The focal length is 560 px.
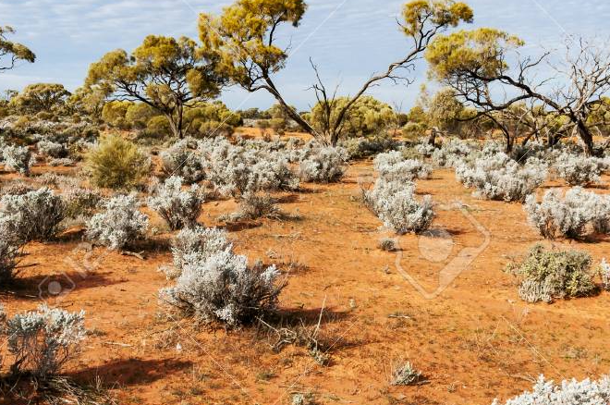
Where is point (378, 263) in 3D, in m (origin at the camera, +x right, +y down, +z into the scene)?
(1.34, 1.14, 10.65)

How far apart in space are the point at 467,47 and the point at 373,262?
2095 cm

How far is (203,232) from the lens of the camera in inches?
383

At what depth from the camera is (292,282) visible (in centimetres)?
912

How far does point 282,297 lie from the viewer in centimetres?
834

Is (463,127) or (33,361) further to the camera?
(463,127)

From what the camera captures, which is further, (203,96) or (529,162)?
(203,96)

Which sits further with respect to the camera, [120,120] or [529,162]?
[120,120]

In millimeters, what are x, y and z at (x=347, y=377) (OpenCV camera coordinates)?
(436, 1896, 6113)

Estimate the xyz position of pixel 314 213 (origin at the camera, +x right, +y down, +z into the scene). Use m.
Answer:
(0.21, 0.29, 14.83)

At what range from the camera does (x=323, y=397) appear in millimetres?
5669

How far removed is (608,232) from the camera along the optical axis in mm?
13216

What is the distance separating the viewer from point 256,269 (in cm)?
757

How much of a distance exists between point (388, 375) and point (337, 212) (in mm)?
9070

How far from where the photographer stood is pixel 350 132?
135 feet

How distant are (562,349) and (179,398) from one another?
188 inches

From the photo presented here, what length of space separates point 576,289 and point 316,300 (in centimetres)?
410

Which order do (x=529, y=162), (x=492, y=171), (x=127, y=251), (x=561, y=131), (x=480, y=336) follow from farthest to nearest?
(x=561, y=131), (x=529, y=162), (x=492, y=171), (x=127, y=251), (x=480, y=336)

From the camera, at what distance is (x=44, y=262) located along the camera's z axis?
9.54 metres

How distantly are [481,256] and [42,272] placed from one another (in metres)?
8.12

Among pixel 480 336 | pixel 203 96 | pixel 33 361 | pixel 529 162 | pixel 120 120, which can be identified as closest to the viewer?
pixel 33 361

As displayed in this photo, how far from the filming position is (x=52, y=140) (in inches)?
1105

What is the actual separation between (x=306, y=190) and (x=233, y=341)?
11.8 metres
